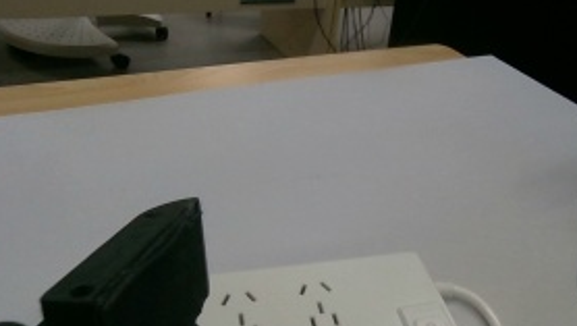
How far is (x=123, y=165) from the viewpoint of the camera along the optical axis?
38.5cm

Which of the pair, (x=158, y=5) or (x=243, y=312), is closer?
(x=243, y=312)

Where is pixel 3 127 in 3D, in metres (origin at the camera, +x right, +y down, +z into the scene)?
(-0.237, -0.029, 0.414)

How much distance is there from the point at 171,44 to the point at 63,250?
6.125 ft

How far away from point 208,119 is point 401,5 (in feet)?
4.300

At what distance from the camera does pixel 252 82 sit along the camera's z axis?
56.6 cm

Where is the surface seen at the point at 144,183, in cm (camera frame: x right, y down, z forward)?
(-11.0, 1.7, 36.7)

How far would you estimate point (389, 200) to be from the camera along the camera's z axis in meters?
0.373

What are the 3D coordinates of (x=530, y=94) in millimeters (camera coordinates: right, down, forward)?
(332, -95, 587)

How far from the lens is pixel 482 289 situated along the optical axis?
29.9cm

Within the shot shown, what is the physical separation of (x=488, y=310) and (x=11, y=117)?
0.421 m

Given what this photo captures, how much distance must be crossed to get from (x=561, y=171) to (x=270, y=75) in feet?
1.170

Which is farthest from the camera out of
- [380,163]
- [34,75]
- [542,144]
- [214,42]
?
[214,42]

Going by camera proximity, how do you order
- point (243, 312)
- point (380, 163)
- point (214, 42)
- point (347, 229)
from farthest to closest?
1. point (214, 42)
2. point (380, 163)
3. point (347, 229)
4. point (243, 312)

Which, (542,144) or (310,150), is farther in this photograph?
(542,144)

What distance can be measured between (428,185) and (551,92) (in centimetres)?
34.0

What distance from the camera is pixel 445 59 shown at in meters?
0.700

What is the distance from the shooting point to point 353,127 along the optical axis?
0.469 meters

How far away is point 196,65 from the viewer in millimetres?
1909

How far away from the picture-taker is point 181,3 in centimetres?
153.1

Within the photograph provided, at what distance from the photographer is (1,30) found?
1.841 metres

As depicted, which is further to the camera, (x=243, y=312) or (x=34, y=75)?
(x=34, y=75)

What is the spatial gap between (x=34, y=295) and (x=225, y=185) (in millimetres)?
148
